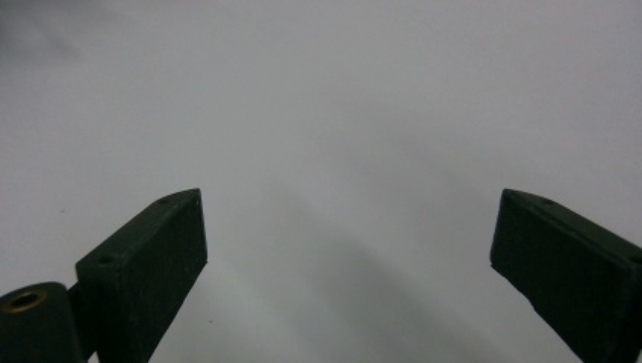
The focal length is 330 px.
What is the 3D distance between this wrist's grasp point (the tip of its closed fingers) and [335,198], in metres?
0.05

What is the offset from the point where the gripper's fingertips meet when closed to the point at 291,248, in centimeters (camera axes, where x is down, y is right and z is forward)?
(2.5, -2.2, 4.0)

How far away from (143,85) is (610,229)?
0.27 meters

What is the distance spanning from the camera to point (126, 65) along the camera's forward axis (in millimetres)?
225

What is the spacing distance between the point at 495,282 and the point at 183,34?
0.26 metres

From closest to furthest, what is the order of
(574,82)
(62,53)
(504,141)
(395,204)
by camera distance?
(395,204) < (504,141) < (574,82) < (62,53)

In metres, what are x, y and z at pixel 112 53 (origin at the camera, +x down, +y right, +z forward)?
(-0.091, -0.148, 0.232)

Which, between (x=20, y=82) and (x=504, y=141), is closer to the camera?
(x=504, y=141)

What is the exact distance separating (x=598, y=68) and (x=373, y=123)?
163 mm

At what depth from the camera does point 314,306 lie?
0.14 metres

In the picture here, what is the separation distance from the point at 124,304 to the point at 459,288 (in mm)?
128

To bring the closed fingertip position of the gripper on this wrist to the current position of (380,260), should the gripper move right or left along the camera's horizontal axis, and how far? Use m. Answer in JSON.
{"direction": "right", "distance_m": 0.018}

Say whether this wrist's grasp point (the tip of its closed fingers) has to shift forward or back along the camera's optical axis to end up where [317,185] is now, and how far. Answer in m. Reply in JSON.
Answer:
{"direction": "forward", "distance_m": 0.058}

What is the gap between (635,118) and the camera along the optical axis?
19.4cm

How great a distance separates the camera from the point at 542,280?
77 millimetres

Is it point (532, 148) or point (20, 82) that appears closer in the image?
point (532, 148)

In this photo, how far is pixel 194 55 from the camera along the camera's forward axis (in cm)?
23.0

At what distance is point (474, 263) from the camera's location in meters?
0.15

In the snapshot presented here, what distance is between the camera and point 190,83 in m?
0.21

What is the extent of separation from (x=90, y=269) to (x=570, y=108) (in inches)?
9.72

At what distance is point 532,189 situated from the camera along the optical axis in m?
0.17

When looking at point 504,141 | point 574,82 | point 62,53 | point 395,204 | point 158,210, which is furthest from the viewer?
point 62,53

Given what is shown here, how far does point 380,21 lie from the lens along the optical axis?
251mm

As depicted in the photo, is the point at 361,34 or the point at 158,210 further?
the point at 361,34

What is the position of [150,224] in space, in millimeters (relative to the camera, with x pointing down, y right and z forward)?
(10, -38, 73)

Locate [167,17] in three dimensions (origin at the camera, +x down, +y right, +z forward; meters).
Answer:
(-0.129, -0.121, 0.257)

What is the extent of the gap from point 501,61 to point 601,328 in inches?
8.15
